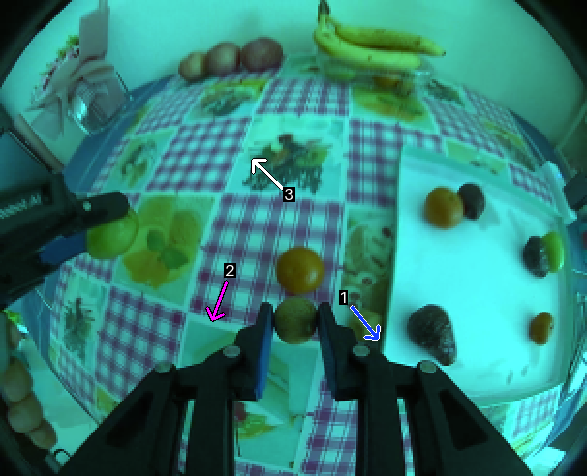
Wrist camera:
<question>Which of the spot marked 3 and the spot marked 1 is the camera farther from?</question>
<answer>the spot marked 3</answer>
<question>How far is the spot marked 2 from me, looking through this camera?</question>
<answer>roughly 17.3cm</answer>
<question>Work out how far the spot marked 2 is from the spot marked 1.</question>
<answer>roughly 13.2cm</answer>
